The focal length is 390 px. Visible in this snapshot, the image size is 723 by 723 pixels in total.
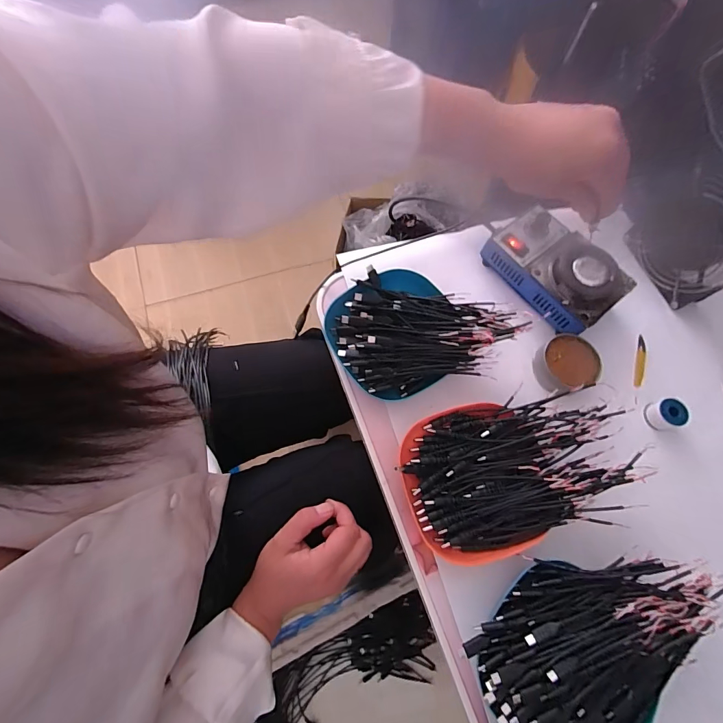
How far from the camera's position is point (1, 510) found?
173 mm

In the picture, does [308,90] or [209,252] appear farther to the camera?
[209,252]

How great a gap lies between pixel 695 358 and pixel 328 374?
435 millimetres

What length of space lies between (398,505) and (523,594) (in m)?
0.129

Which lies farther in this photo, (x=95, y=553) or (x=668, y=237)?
(x=668, y=237)

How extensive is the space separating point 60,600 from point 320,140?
1.057 feet

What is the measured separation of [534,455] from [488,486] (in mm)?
53

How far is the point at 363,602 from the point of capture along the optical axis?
2.147 feet

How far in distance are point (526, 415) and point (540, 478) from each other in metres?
0.060

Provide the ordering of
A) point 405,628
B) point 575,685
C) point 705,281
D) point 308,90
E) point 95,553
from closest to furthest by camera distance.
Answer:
point 95,553 → point 308,90 → point 575,685 → point 705,281 → point 405,628

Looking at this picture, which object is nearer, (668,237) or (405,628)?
(668,237)

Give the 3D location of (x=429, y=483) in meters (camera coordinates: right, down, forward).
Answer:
(0.065, 0.116, 0.368)

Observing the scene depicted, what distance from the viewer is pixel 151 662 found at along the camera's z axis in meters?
0.247

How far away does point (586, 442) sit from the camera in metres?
0.367

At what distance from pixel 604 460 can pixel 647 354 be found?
186 mm

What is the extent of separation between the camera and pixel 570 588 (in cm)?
33.2

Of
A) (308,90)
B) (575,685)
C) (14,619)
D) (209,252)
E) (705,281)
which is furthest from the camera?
(209,252)

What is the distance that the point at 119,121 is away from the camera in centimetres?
21.9

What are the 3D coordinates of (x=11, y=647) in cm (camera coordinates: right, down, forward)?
(-15.4, 12.6, 17.0)

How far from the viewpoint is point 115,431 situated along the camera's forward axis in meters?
0.237

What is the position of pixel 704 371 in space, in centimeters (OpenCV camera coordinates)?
(39.9, 1.2, 45.0)

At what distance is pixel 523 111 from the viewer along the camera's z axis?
0.952 feet

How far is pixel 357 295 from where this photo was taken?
420mm
